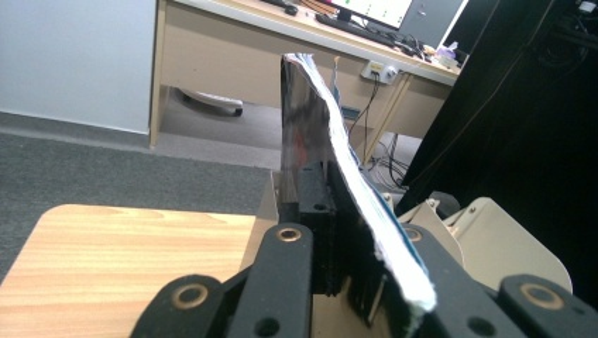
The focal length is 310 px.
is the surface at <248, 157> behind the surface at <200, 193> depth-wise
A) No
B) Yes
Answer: B
